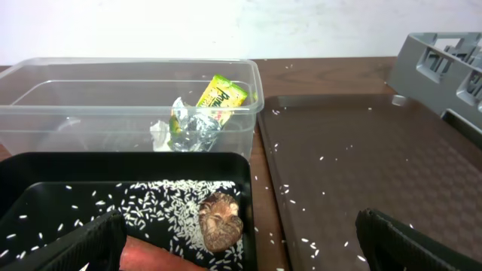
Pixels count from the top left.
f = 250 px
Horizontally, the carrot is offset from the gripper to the left.
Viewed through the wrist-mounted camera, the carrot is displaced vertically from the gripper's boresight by 10.7 cm down.
